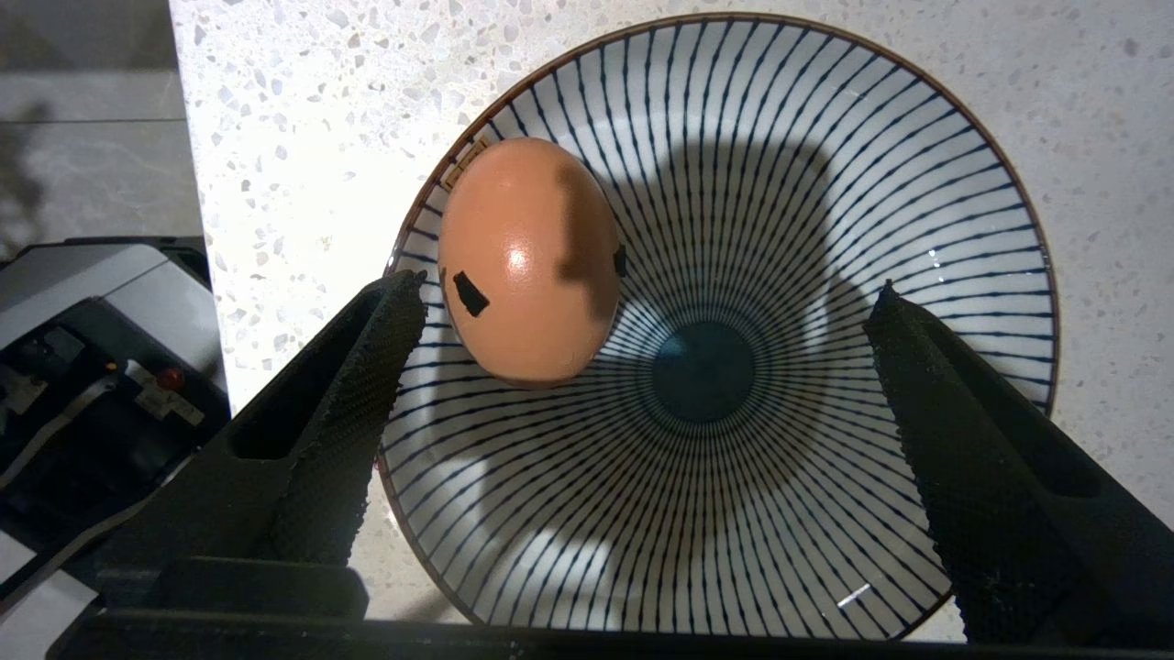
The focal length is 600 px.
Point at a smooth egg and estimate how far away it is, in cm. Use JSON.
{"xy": [527, 260], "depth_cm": 12.1}
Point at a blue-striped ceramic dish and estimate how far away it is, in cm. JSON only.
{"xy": [825, 183], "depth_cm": 15.6}
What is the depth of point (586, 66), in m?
0.132
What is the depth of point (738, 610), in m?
0.174
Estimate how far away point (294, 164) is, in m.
0.160
